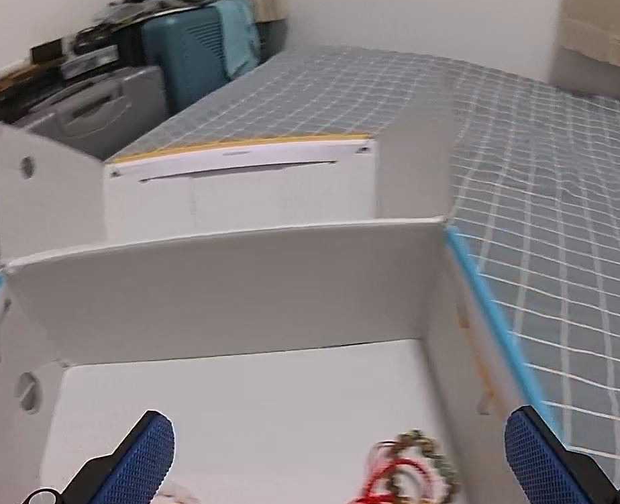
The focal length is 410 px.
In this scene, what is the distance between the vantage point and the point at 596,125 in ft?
2.67

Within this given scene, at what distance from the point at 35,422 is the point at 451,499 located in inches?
12.59

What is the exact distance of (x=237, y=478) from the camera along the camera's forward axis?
24.8cm

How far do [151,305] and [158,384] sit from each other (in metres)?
0.07

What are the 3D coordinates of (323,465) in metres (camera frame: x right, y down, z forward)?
(0.007, 0.144, 0.254)

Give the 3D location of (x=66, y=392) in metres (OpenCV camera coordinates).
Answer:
(-0.217, 0.116, 0.302)

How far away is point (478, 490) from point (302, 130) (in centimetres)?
70.3

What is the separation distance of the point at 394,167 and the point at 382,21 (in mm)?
928

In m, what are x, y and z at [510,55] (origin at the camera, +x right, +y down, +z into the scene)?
(0.559, -0.588, 0.997)

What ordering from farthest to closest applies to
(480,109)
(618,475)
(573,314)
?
(480,109)
(573,314)
(618,475)

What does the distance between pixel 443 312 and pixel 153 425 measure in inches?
9.26

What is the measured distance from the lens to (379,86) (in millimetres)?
966

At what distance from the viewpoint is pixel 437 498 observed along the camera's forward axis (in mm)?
227

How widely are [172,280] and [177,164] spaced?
24.9cm

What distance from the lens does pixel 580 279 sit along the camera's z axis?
407 millimetres

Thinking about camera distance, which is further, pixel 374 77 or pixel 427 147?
pixel 374 77

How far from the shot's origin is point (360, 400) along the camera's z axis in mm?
295

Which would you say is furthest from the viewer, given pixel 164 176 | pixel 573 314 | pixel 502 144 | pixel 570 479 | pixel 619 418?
pixel 502 144

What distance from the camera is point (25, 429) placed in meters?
0.24

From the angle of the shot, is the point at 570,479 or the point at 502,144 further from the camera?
the point at 502,144

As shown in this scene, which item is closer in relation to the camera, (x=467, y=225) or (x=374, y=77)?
(x=467, y=225)

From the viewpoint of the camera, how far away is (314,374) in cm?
31.6

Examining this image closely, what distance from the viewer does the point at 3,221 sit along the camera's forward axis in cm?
26.1
